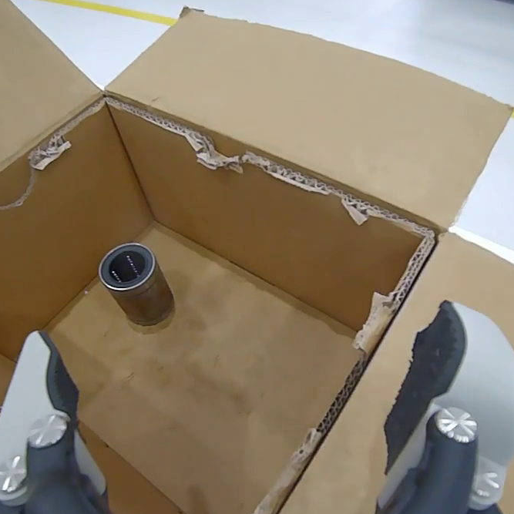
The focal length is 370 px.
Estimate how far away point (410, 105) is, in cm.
25.0
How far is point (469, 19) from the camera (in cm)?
198.9
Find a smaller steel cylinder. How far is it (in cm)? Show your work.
Location: (151, 298)
Opposite edges: (113, 249), (164, 318)
Apparent size = √((164 - 113)² + (318 - 249)²) = 86 px
Real size ≈ 8.0 cm
Depth = focal length · real size / apparent size = 370 · 8.0 / 86 = 34.4 cm
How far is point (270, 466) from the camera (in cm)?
29.4
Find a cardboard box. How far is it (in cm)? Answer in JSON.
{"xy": [291, 179], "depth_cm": 25.2}
